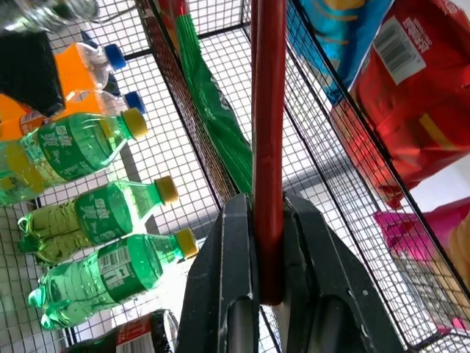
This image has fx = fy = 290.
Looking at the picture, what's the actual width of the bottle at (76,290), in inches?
Approx. 2.2 in
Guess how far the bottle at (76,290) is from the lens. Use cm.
Approx. 26.8 cm
